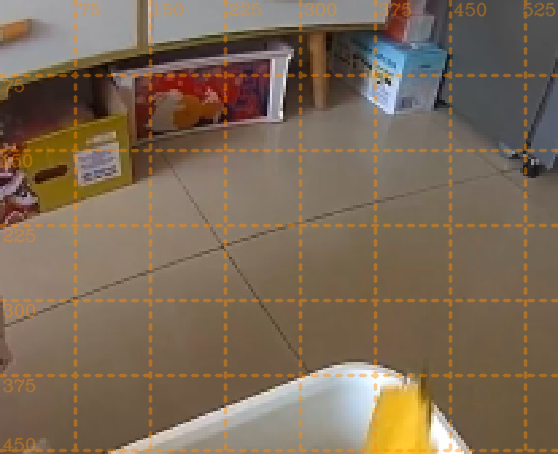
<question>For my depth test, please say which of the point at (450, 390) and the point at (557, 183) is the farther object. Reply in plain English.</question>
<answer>Of the point at (450, 390) and the point at (557, 183), the one farther from the camera is the point at (557, 183).</answer>
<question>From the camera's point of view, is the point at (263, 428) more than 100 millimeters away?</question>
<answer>Yes</answer>
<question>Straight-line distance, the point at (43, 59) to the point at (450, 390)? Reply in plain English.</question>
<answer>Measured point to point, the point at (43, 59) and the point at (450, 390) are 759 millimeters apart.</answer>
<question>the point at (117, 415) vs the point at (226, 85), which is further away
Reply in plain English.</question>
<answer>Depth comparison of the point at (117, 415) and the point at (226, 85): the farther is the point at (226, 85).</answer>
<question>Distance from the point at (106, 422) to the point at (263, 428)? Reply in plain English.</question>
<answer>The distance from the point at (263, 428) to the point at (106, 422) is 329 millimeters.</answer>
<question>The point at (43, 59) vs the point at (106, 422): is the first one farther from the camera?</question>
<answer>Yes</answer>
